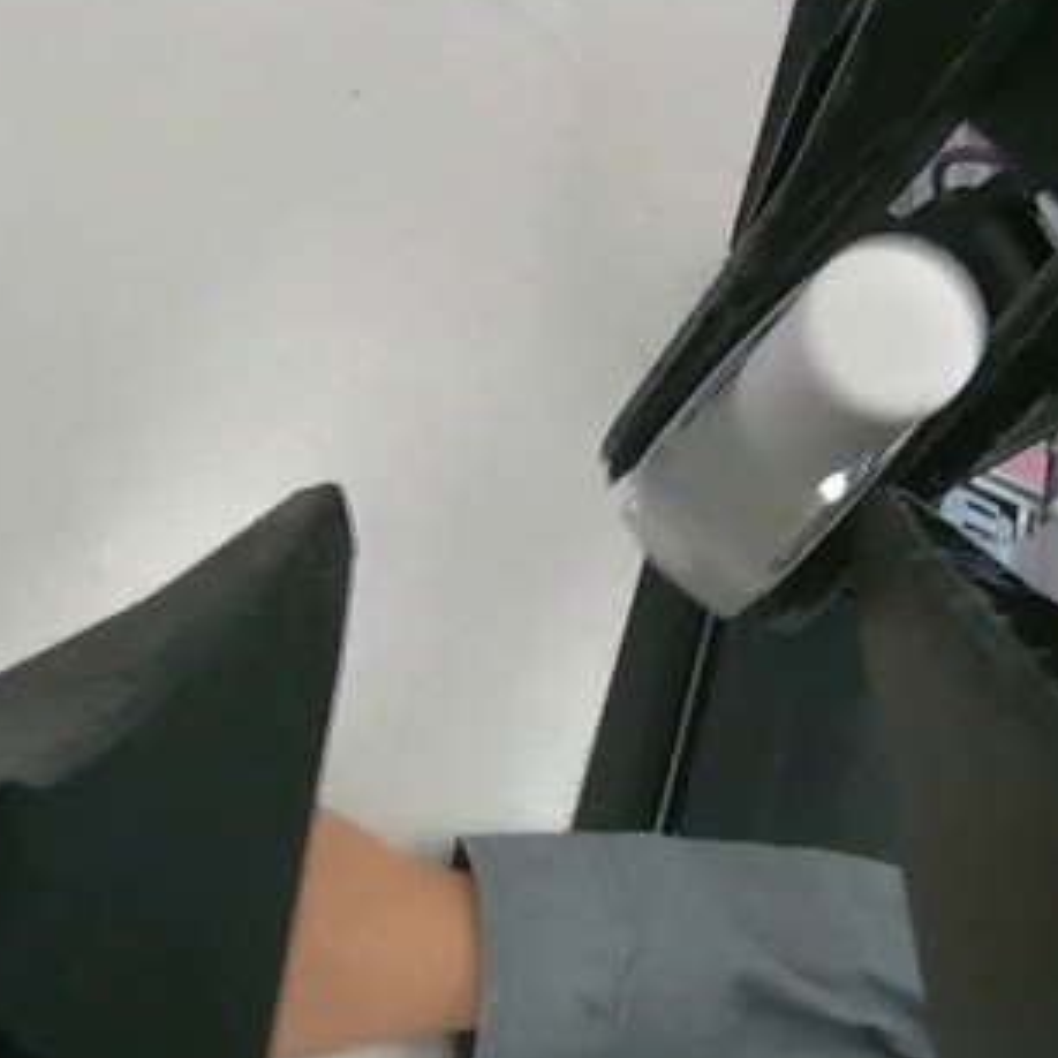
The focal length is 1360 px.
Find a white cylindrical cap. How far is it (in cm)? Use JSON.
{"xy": [873, 347], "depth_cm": 12.2}
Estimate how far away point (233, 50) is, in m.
0.572
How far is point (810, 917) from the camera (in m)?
0.468
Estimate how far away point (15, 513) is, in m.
0.461
